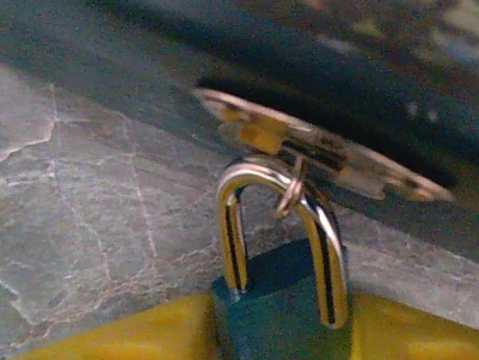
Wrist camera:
Reading the picture as a north-up map, is the padlock at (276, 330) further north than the hasp at (314, 145)?
no

Scanning the photo from its right edge to its left, does the centre come before or after the silver shackle at (317, 217)?
after

Going by the picture, should the silver shackle at (317, 217) be shifted right or left to make it less off-centre?
left

